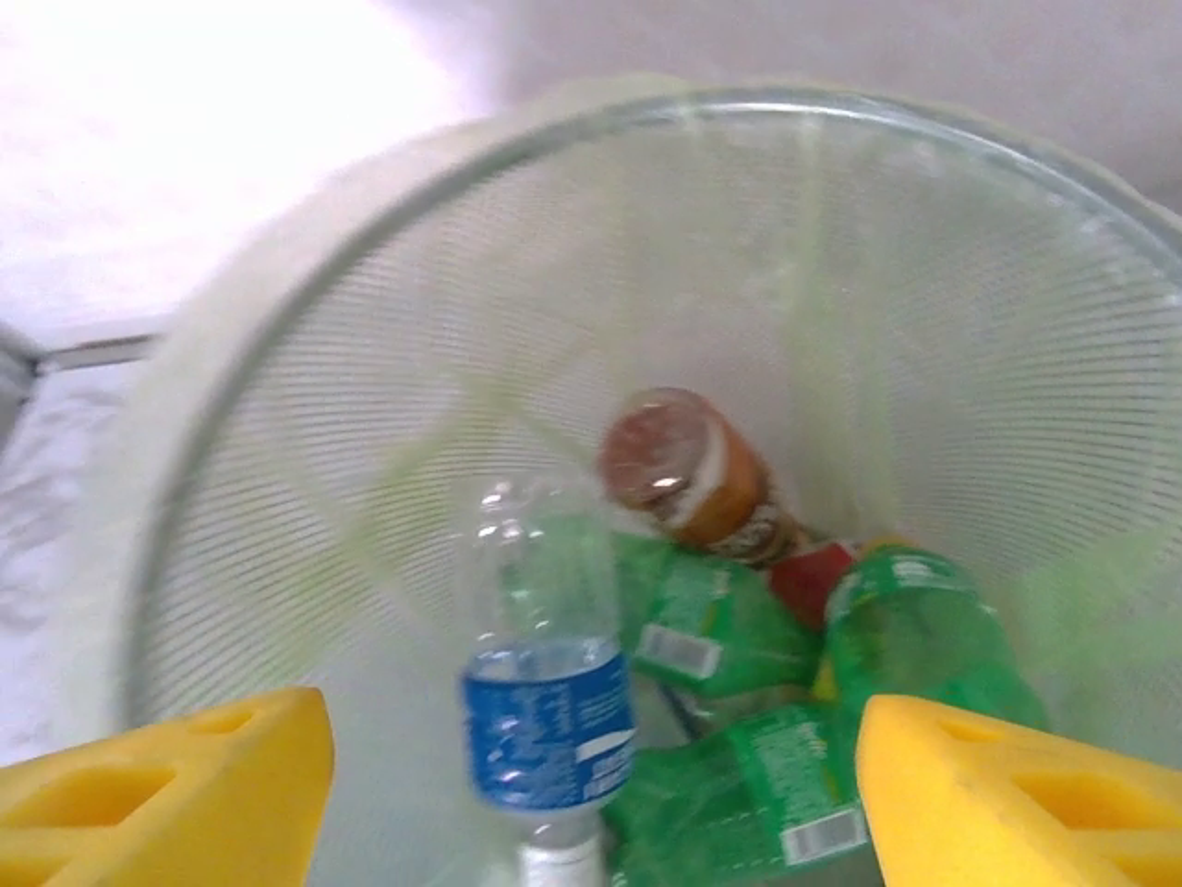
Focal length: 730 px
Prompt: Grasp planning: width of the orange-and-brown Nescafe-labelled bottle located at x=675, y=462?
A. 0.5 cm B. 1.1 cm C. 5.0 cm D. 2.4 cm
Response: C. 5.0 cm

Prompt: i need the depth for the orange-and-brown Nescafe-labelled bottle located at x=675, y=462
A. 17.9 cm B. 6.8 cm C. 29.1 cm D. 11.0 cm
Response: C. 29.1 cm

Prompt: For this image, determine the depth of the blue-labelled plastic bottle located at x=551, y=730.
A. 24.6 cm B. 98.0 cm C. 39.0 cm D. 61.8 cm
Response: A. 24.6 cm

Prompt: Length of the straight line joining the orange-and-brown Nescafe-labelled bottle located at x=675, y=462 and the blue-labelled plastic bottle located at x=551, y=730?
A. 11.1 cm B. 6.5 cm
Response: A. 11.1 cm

